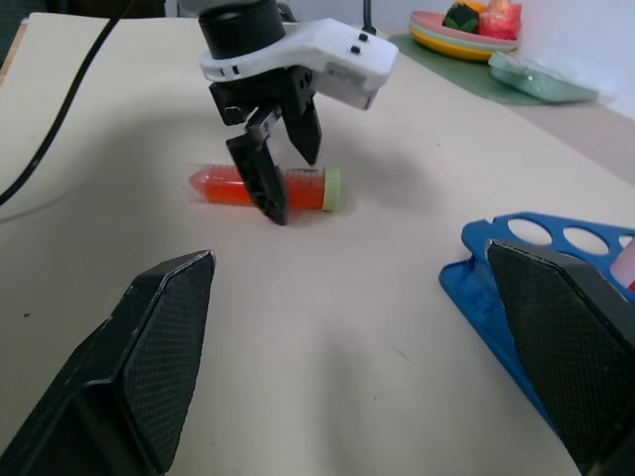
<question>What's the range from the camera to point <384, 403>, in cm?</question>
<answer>19.3 centimeters</answer>
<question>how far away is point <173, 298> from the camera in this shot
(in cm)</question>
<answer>7.3 centimeters</answer>
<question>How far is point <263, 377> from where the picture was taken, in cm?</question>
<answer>19.6 centimeters</answer>
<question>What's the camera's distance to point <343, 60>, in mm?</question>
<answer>215 millimeters</answer>
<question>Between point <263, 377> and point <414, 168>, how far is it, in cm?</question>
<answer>24.9 centimeters</answer>
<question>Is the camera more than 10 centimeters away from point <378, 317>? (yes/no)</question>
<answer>Yes</answer>
